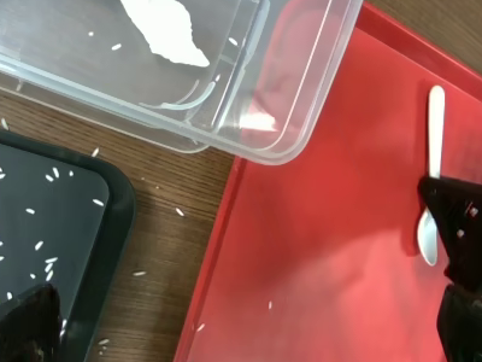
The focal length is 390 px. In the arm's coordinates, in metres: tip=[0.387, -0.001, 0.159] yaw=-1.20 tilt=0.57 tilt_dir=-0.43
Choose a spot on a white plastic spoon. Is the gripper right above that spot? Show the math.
White plastic spoon: at (427, 226)
Going straight down, the gripper lands at: (139, 200)
Offset right in the picture ≈ 0.255 m
Offset up in the picture ≈ -0.038 m
Picture right, in the arm's axes = (cos(yaw), sin(yaw)) = (cos(-1.20), sin(-1.20)) = (0.362, -0.932)
Picture up, in the arm's axes = (-sin(yaw), cos(yaw)) = (0.932, 0.362)
Move = offset right · picture right + offset up · picture up = 0.255 · (0.362, -0.932) + (-0.038) · (0.932, 0.362) = (0.057, -0.251) m
Target = tip + move = (0.387, -0.001) + (0.057, -0.251) = (0.444, -0.252) m
Length of the move = √(0.057² + (-0.251)²) = 0.257 m
Lined up (within 0.02 m)? 0.257 ≥ 0.02, so no
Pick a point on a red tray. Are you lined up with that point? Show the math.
Red tray: at (315, 305)
Going straight down, the gripper lands at: (139, 200)
Offset right in the picture ≈ 0.137 m
Offset up in the picture ≈ -0.094 m
Picture right, in the arm's axes = (cos(yaw), sin(yaw)) = (cos(-1.20), sin(-1.20)) = (0.362, -0.932)
Picture up, in the arm's axes = (-sin(yaw), cos(yaw)) = (0.932, 0.362)
Move = offset right · picture right + offset up · picture up = 0.137 · (0.362, -0.932) + (-0.094) · (0.932, 0.362) = (-0.038, -0.162) m
Target = tip + move = (0.387, -0.001) + (-0.038, -0.162) = (0.349, -0.163) m
Length of the move = √((-0.038)² + (-0.162)²) = 0.166 m
Lined up (within 0.02 m)? 0.166 ≥ 0.02, so no
